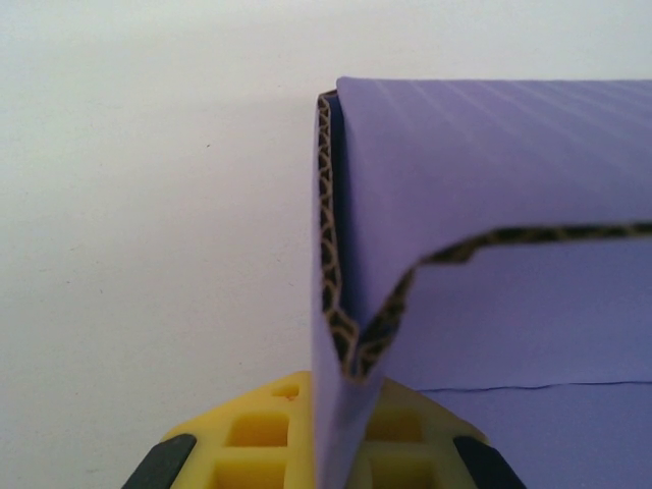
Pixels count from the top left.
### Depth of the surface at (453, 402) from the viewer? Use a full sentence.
From the viewpoint of this photo, the surface at (453, 402) is 0.13m away.

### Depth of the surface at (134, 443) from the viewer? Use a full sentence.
From the viewpoint of this photo, the surface at (134, 443) is 0.12m away.

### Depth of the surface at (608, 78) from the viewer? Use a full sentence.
From the viewpoint of this photo, the surface at (608, 78) is 0.17m away.

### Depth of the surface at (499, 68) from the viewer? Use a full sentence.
From the viewpoint of this photo, the surface at (499, 68) is 0.17m away.

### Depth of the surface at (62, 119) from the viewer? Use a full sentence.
From the viewpoint of this photo, the surface at (62, 119) is 0.16m away.

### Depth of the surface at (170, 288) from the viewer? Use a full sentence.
From the viewpoint of this photo, the surface at (170, 288) is 0.14m away.

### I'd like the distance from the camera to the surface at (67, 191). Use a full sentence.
Relative to the camera, the surface at (67, 191) sits at a depth of 0.15m.

